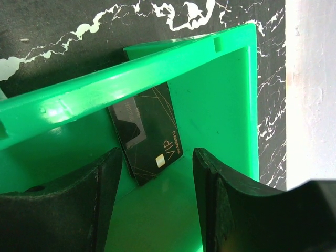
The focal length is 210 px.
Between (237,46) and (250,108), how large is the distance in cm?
4.0

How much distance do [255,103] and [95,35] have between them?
0.11 meters

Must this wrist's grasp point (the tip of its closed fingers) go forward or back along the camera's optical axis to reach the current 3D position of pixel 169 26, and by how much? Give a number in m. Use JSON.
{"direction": "forward", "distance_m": 0.020}

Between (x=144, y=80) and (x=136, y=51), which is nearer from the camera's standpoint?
(x=144, y=80)

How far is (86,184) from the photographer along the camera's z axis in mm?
84

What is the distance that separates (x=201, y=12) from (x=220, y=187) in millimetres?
169

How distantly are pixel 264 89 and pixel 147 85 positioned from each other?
27.4cm

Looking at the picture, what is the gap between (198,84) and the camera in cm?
14.2

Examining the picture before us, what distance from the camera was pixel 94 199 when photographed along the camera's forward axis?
9.1 centimetres

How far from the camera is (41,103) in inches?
2.23

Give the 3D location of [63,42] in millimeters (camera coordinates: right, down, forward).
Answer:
(-62, -51, 121)

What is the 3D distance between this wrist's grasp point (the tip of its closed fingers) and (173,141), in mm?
43

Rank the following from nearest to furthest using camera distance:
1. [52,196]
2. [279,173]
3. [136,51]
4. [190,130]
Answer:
[52,196] → [136,51] → [190,130] → [279,173]

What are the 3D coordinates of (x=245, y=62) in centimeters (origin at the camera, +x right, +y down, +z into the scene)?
(4.2, -3.5, 11.1)

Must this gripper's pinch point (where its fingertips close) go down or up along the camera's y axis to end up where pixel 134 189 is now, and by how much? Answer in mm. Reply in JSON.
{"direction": "down", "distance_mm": 35}

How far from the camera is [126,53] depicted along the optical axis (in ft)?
0.47

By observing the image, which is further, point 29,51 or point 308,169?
point 308,169

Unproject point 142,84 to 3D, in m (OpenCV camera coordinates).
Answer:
(-0.010, -0.016, 0.075)

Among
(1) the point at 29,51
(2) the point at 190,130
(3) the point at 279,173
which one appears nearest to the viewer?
(1) the point at 29,51

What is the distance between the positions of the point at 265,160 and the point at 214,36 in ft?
1.08

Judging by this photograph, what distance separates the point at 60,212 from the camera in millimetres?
62

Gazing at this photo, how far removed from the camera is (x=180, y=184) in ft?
0.57

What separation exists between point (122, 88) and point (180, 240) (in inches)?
4.37

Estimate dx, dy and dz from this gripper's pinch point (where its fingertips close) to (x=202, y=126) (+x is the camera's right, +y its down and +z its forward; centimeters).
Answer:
(3.5, -1.8, 1.1)

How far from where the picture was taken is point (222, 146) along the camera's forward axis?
0.507ft

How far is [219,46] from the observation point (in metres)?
0.09

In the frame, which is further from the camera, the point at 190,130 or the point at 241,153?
the point at 190,130
